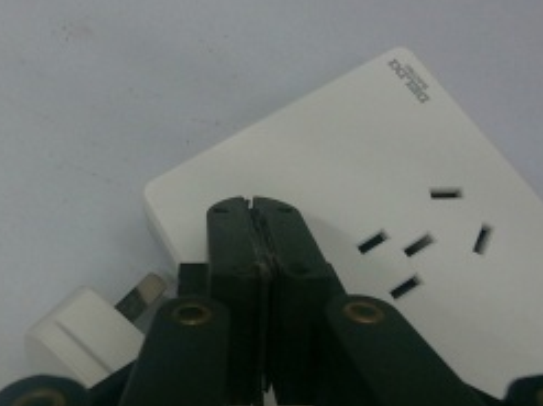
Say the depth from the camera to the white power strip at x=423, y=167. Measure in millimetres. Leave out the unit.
127
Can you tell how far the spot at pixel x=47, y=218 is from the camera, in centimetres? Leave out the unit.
13.4
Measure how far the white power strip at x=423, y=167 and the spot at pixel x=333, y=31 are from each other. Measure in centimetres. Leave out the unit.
6.7
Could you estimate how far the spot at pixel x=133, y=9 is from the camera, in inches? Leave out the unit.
6.4
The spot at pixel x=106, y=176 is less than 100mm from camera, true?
Nope
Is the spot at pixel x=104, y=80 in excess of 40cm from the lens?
Nope
